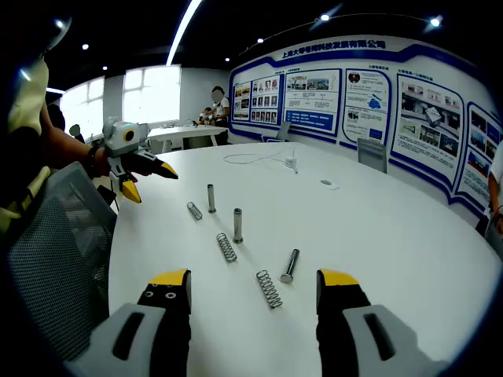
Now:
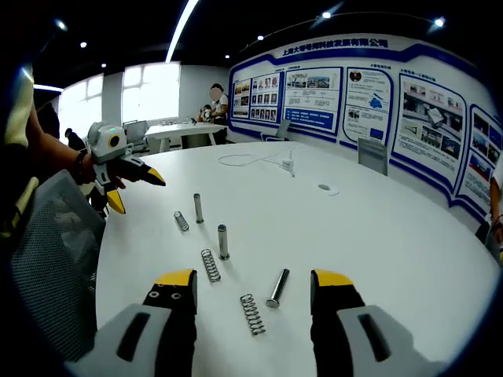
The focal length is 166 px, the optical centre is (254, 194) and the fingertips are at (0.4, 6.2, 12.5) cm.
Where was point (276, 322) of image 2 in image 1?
[290, 298]
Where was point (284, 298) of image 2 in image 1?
[296, 275]
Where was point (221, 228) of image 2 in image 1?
[237, 211]
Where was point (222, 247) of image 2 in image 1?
[236, 230]
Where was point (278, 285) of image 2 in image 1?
[290, 262]
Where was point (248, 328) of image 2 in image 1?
[265, 302]
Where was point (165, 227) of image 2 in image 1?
[178, 217]
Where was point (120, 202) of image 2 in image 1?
[136, 191]
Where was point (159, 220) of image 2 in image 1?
[171, 210]
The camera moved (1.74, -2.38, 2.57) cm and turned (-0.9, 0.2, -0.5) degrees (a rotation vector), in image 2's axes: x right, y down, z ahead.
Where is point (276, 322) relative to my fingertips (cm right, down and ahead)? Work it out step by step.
Match in image 1: (290, 298)
Lens distortion: too large to triangulate
Estimated depth ~ 14.7 cm
Right of the camera ~ 2.5 cm
Down from the camera ~ 14.6 cm
From the fingertips = (right, down, depth) - fingertips = (2.5, 14.6, 14.7) - (0.4, 6.2, 12.5) = (2.1, 8.4, 2.2) cm
Would the fingertips close on that exact spot? no
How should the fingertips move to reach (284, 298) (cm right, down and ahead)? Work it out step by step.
Match in image 1: (296, 275)
Lens distortion: too large to triangulate
Estimated depth ~ 17.8 cm
Right of the camera ~ 3.7 cm
Down from the camera ~ 13.1 cm
From the fingertips = (right, down, depth) - fingertips = (3.7, 13.1, 17.8) - (0.4, 6.2, 12.5) = (3.3, 6.9, 5.3) cm
Would the fingertips close on that exact spot? no
